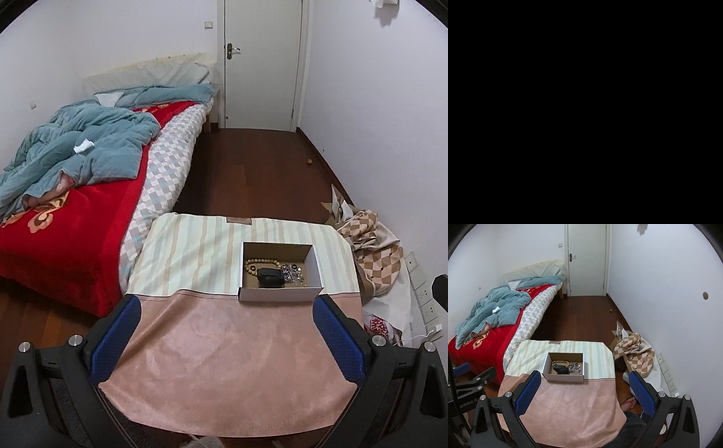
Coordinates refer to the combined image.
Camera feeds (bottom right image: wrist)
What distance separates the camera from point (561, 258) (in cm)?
166.6

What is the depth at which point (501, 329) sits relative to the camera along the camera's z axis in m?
0.660

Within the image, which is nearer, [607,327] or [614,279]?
[607,327]

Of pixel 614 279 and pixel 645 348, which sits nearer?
pixel 645 348

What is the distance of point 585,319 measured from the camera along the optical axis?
5.303ft

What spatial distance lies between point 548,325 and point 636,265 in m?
1.465

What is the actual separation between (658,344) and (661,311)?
28.2 centimetres

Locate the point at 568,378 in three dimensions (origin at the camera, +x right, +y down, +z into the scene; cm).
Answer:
(-7.0, 15.6, 42.6)

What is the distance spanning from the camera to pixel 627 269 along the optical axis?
115.1 cm

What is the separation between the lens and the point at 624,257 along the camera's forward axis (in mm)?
1109

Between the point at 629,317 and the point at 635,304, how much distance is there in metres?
0.262

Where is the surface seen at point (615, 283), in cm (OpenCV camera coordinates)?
(56.5, -108.0, 172.9)

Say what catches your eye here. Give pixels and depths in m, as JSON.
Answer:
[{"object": "door", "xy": [587, 260], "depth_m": 1.752}, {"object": "bed", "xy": [504, 320], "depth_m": 0.675}]

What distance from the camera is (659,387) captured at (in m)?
0.609

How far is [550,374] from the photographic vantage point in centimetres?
40.7

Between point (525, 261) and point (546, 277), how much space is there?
0.770 metres

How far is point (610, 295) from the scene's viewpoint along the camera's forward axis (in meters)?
2.100

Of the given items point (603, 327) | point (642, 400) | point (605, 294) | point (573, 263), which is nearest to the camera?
point (642, 400)
